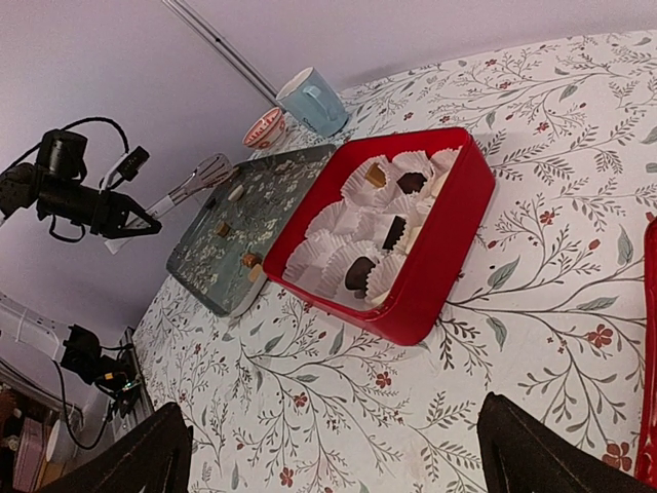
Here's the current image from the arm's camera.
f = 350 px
The small red-and-white bowl measures 3.9 inches across.
